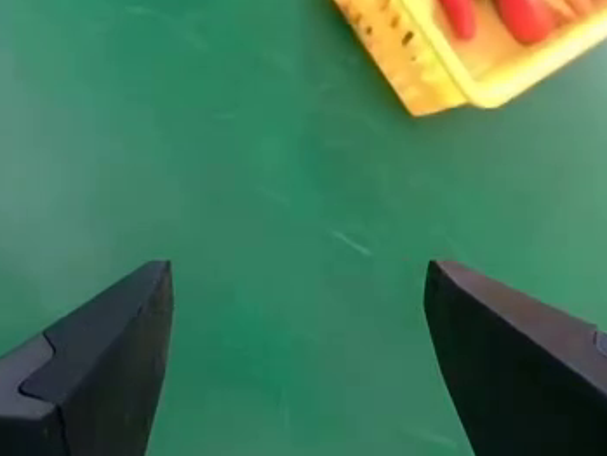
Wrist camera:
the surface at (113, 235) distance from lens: 197 millimeters.
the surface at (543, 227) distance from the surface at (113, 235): 173 millimeters.
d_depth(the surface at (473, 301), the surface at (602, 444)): 26 millimeters.
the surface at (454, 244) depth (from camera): 232 millimeters.
